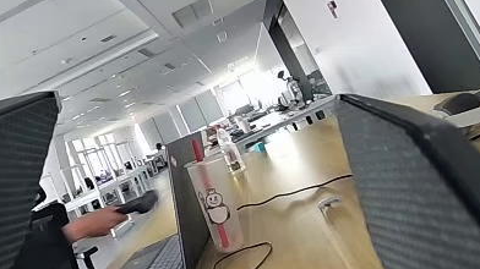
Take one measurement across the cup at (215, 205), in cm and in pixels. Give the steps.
Real size ≈ 6.6 cm
Opposite edges: (202, 210), (235, 198)
Apparent size = √((235 − 202)² + (210 − 198)²) = 35 px
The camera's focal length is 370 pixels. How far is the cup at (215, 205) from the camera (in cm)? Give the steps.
Distance from the camera = focal length × real size / apparent size = 370 × 6.6 / 35 = 69.8 cm
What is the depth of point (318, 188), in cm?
81.6
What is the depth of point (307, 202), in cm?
75.6
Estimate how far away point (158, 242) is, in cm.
95.9
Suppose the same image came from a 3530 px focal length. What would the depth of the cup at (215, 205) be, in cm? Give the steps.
Distance from the camera = focal length × real size / apparent size = 3530 × 6.6 / 35 = 665.7 cm
